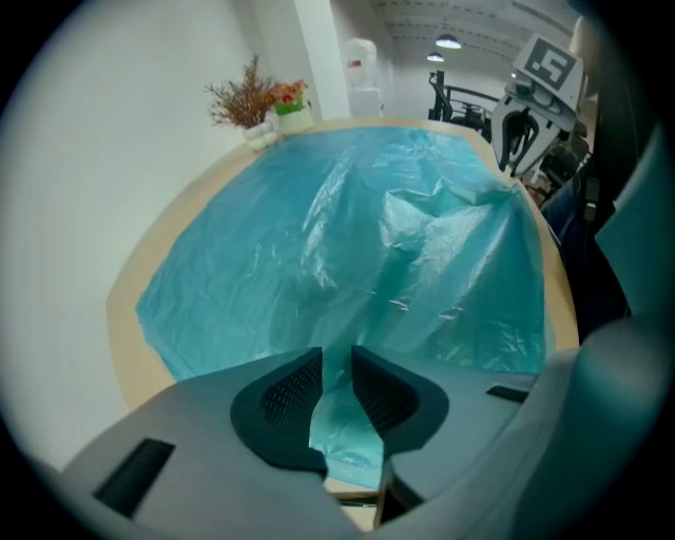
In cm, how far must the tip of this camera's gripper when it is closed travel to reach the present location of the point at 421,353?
6.4

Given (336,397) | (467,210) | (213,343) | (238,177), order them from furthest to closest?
(238,177)
(467,210)
(213,343)
(336,397)

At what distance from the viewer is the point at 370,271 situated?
140 mm

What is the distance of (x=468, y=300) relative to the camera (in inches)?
4.35

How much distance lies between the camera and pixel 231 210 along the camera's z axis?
0.247m

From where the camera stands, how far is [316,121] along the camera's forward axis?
52.3 centimetres

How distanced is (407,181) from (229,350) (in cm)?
29.6

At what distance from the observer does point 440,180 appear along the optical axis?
191 millimetres

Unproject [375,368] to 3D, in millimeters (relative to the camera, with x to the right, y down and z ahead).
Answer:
(21, 53, 75)

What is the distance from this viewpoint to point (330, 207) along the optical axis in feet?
0.640

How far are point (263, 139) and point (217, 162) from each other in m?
0.298

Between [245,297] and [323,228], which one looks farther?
[323,228]

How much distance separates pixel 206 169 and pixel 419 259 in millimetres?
879

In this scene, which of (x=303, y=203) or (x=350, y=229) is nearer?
(x=350, y=229)

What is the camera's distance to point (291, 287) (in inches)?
5.78

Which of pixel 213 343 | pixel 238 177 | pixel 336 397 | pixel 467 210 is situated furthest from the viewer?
pixel 238 177

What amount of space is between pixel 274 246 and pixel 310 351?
0.127m

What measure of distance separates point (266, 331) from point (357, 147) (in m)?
0.380

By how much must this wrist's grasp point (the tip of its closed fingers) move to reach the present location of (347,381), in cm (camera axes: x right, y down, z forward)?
(0.2, 3.8, 0.3)

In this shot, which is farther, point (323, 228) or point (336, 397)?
point (323, 228)

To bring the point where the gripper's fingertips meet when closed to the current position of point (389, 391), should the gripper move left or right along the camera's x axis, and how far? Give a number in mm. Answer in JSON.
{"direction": "right", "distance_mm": 18}

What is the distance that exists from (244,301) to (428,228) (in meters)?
0.207

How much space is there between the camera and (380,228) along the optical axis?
0.533 feet

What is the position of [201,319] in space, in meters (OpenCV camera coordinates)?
(-0.150, 0.057, 0.144)

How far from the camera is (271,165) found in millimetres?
325

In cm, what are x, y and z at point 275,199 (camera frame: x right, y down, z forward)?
(-9.4, -10.9, 23.1)

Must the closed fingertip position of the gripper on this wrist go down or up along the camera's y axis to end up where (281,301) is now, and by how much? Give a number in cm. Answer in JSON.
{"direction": "up", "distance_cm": 2.3}
